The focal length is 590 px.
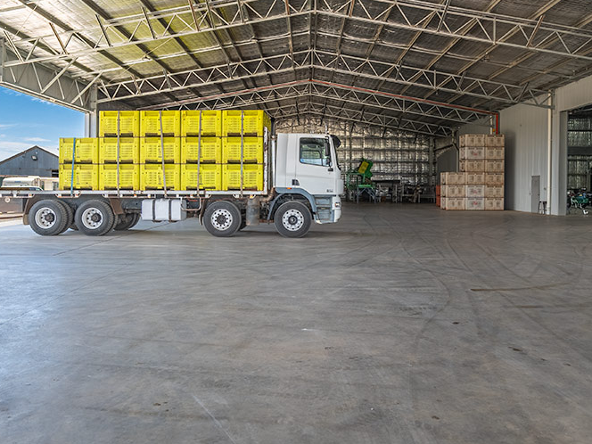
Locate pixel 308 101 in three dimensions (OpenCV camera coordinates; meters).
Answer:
(0.92, -8.77, 41.37)

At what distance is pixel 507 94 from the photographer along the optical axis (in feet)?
100

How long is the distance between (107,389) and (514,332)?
13.0ft

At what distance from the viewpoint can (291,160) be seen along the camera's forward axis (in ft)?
53.2

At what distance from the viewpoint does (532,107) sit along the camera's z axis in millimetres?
31144

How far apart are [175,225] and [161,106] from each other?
12.7m

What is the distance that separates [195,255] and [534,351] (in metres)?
8.07

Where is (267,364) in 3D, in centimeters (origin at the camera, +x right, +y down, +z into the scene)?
(-24, 114, 501)

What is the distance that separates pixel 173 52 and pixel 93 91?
17.2 ft

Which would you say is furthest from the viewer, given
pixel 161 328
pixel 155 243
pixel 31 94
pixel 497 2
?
pixel 31 94

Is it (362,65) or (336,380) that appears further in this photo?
(362,65)

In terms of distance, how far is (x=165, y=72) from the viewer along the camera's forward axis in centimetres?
2684

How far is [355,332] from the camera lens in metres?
6.12

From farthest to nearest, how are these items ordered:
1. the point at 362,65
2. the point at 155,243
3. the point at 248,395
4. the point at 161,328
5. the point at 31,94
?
the point at 362,65, the point at 31,94, the point at 155,243, the point at 161,328, the point at 248,395

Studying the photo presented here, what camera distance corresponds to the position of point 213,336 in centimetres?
588

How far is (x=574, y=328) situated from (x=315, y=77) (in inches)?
1106

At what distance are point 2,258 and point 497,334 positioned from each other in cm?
985

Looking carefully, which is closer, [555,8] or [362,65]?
[555,8]

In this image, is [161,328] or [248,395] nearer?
[248,395]

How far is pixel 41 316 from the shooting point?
6.66m

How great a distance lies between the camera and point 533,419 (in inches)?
153

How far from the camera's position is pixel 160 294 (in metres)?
7.97

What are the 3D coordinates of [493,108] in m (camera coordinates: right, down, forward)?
(11.98, -7.01, 35.17)
